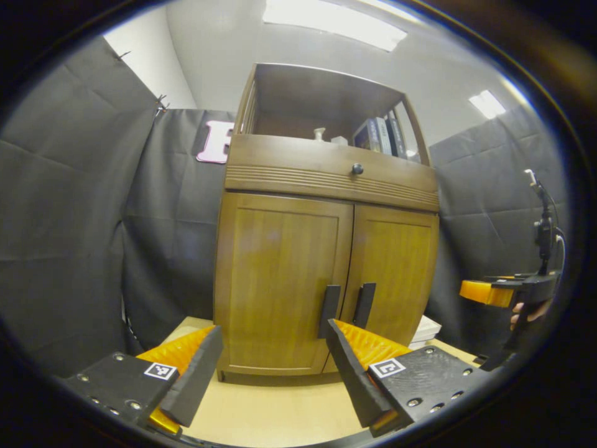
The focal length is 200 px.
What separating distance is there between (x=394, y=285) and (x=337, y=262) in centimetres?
14.3

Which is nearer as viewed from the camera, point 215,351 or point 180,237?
point 215,351

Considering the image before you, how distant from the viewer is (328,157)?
1.110ft

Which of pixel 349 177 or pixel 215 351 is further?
pixel 349 177

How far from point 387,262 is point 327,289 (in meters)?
0.134

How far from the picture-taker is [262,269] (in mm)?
313

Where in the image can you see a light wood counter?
(272, 410)

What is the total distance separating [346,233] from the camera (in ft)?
1.109

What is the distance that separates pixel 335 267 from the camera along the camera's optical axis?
33.3cm

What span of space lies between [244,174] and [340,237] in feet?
0.662

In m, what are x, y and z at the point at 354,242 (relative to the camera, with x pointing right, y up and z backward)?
(0.099, -0.037, -0.339)

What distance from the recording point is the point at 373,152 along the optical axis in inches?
13.88

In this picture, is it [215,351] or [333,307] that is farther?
[333,307]

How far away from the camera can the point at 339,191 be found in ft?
1.101

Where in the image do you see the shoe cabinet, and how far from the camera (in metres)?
(324, 249), 0.331 metres

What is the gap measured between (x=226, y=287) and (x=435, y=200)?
18.58 inches

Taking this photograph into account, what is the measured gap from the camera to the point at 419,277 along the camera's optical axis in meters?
0.356

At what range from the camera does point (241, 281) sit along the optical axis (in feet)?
1.005

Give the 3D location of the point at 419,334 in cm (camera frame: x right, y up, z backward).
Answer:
(42.6, -40.8, -47.7)

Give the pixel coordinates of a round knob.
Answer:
(357, 168)
